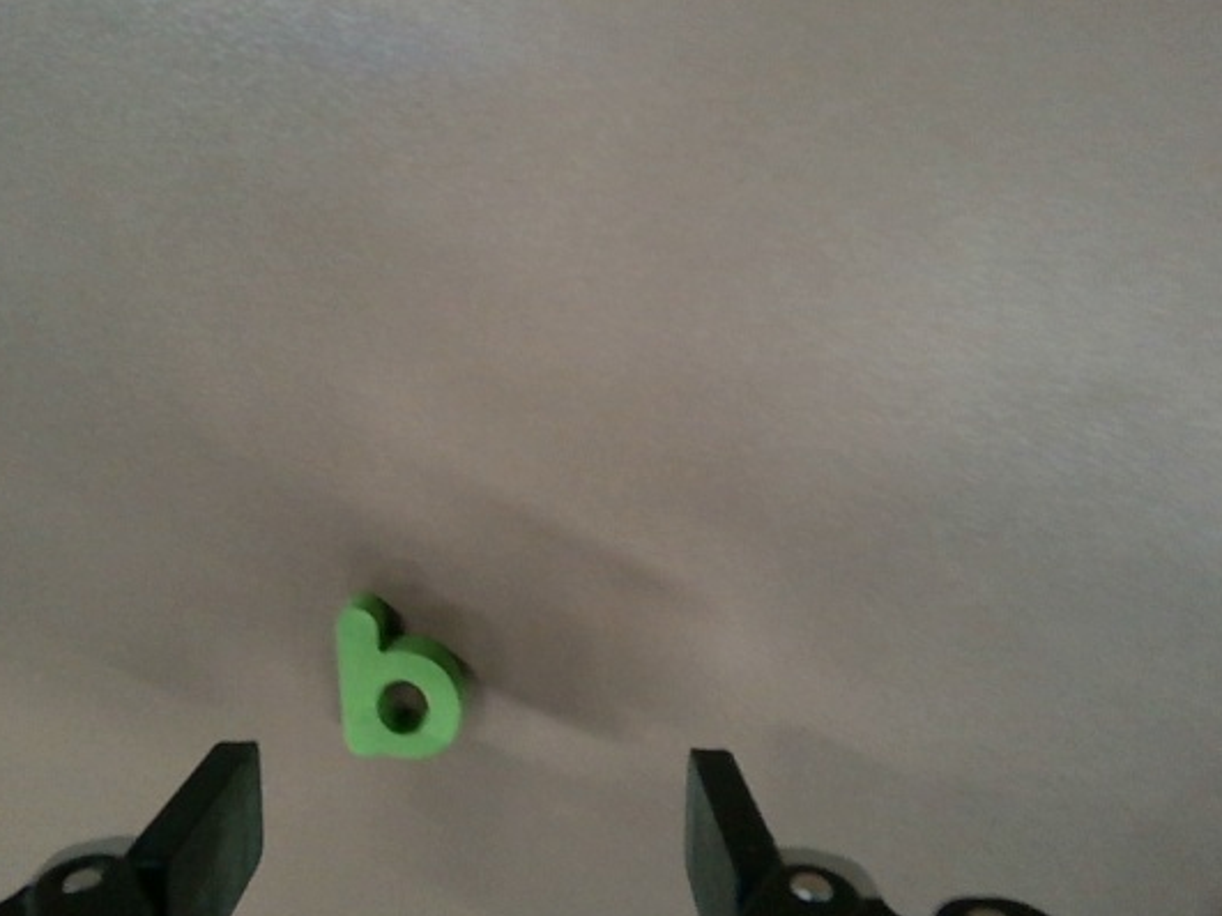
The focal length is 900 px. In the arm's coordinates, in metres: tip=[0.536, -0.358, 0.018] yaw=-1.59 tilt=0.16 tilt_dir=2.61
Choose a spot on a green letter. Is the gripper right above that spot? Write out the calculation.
Green letter: pixel (394, 684)
Spot straight below the gripper: (488, 741)
Offset right in the image ≈ -0.018 m
Offset up in the image ≈ 0.015 m
Image right, in the arm's axes = (cos(yaw), sin(yaw)) = (cos(-1.59), sin(-1.59)) = (-0.019, -1.000)
Image up, in the arm's axes = (-sin(yaw), cos(yaw)) = (1.000, -0.019)
Move = offset right × image right + offset up × image up = -0.018 × (-0.019, -1.000) + 0.015 × (1.000, -0.019) = (0.015, 0.018) m
Target = tip + move = (0.536, -0.358) + (0.015, 0.018) = (0.551, -0.340) m
Length of the move = √(0.015² + 0.018²) = 0.023 m
Lined up (within 0.02 m)? 0.023 ≥ 0.02, so no
